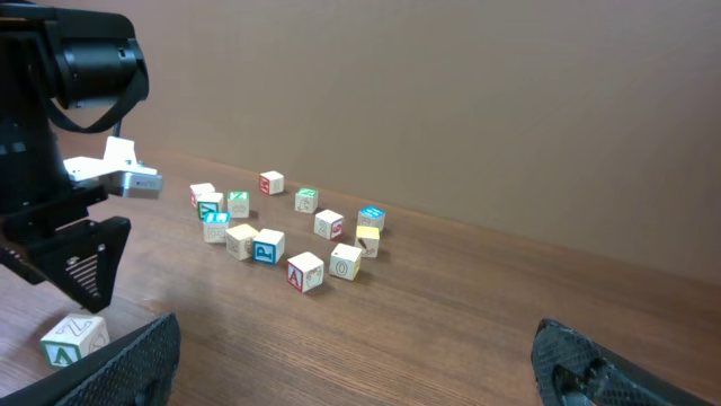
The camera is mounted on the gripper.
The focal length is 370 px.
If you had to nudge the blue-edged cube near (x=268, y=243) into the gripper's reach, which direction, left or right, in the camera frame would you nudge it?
Right

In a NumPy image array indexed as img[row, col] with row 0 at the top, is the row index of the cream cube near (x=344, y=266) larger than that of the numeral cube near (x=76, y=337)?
No

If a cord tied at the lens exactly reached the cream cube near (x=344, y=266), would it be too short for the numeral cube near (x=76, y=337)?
No

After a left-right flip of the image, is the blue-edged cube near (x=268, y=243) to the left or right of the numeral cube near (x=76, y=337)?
Left

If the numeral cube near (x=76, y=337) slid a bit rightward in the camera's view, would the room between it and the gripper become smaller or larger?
Smaller

